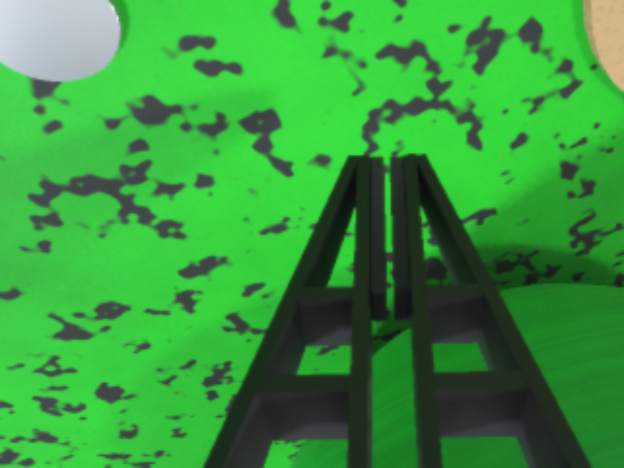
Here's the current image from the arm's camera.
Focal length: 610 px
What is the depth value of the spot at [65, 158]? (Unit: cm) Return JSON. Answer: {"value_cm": 13.7}
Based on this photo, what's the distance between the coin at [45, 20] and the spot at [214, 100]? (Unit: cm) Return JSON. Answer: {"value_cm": 3.5}
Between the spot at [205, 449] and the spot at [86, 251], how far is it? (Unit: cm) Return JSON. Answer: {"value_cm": 12.3}
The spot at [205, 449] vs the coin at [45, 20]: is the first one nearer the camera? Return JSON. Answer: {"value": false}
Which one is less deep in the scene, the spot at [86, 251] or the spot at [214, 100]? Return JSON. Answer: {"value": "spot at [214, 100]"}
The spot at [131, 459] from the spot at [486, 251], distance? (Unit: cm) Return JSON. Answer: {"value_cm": 15.6}
